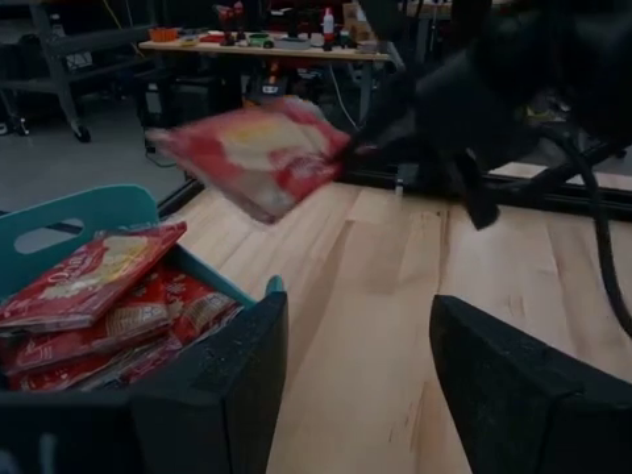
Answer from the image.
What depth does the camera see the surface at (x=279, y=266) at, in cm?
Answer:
around 50.2 cm
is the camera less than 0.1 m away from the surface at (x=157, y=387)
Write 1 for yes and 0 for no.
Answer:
1
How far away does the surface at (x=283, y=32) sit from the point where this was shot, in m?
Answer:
around 3.122 m
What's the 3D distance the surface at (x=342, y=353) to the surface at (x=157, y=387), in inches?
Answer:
around 13.4 in
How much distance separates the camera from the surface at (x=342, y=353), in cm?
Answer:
around 38.8 cm
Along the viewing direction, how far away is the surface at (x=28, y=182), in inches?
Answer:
around 105.7 in
